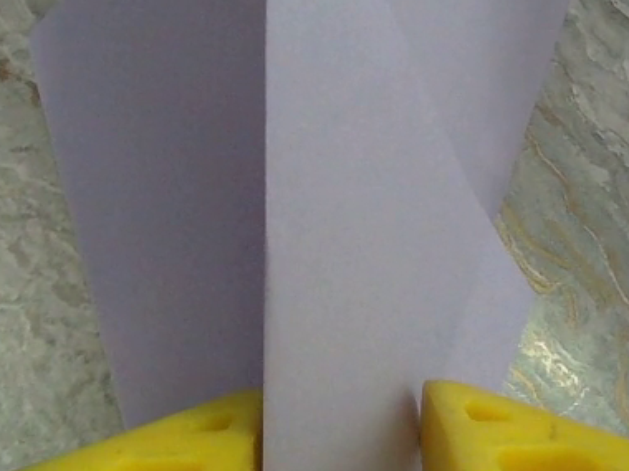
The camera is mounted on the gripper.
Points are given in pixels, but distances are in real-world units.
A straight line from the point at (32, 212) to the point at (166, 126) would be 27 mm long.
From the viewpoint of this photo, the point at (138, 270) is 111 mm away.
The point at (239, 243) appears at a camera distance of 115 mm.
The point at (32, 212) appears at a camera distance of 112 mm.
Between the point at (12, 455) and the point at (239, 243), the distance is 47 mm.
